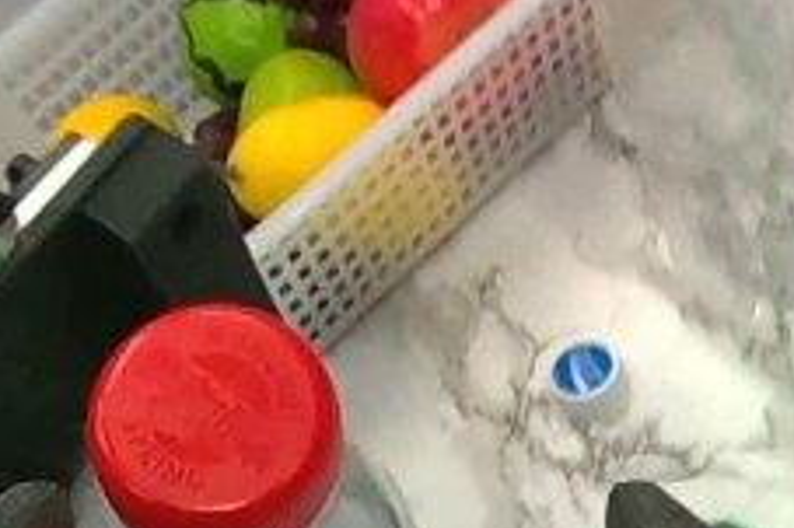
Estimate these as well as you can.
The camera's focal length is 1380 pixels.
[request] The red cap near (215, 414) stays where it is. Does the white basket near (526, 75) need to move up or down in the image to get there?
[reply] Down
[request] Seen from the camera, does the red cap near (215, 414) appear farther or closer than the white basket near (526, 75)?
[reply] Closer
[request] Check this for me: is the red cap near (215, 414) wider than 0.073 meters?
[reply] No
[request] With the white basket near (526, 75) as the goal, is the required motion of the red cap near (215, 414) to the left or to the right in the image?
[reply] Right
